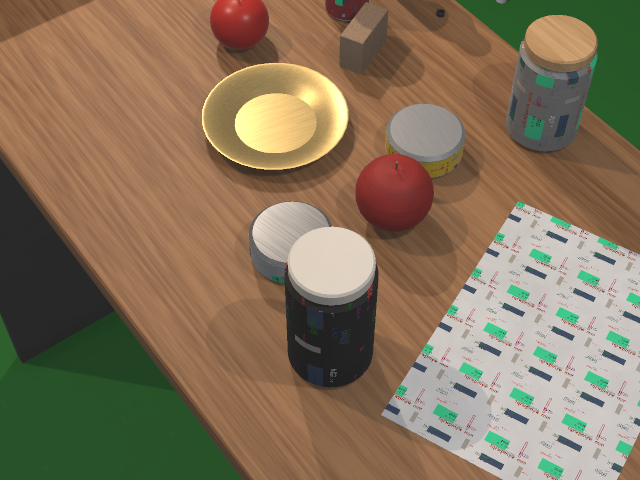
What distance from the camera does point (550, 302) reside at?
108.8 centimetres

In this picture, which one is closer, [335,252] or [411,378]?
[335,252]

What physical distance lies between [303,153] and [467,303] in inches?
9.82

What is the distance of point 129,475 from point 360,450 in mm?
1084

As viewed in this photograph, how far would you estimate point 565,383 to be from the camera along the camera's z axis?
103.3 cm

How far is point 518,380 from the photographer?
1.035m

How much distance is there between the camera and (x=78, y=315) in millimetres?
2130

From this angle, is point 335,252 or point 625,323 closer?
point 335,252

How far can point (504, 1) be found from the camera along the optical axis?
2.748 m

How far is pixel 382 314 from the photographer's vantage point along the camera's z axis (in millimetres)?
1080

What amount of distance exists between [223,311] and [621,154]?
47.3 centimetres

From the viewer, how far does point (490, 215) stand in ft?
3.790

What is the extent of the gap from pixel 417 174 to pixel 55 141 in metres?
0.410

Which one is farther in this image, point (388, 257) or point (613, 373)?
point (388, 257)

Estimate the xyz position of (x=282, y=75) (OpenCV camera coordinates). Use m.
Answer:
(-0.043, -0.189, 1.263)

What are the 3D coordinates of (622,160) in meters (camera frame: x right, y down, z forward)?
(0.330, -0.087, 1.202)

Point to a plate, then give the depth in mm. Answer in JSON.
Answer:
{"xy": [275, 116], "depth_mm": 1236}

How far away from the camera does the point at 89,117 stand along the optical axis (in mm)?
1240
